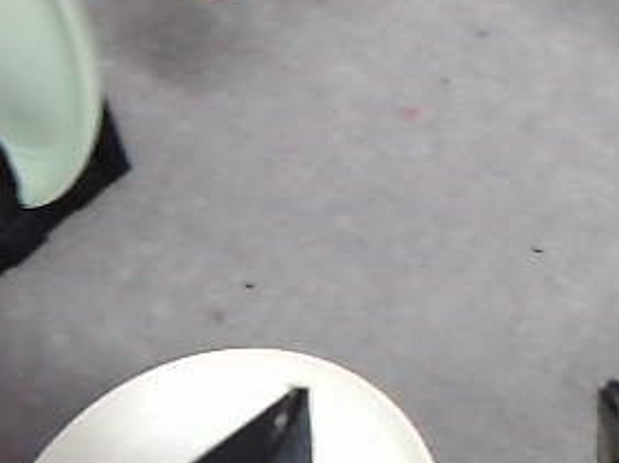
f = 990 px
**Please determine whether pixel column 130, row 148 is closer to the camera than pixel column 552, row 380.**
no

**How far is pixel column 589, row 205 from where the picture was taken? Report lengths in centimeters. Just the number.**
57.6

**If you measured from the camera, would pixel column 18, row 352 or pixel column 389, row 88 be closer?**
pixel column 18, row 352

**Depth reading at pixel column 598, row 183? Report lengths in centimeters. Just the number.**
58.5

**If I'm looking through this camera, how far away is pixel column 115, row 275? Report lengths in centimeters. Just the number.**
58.1

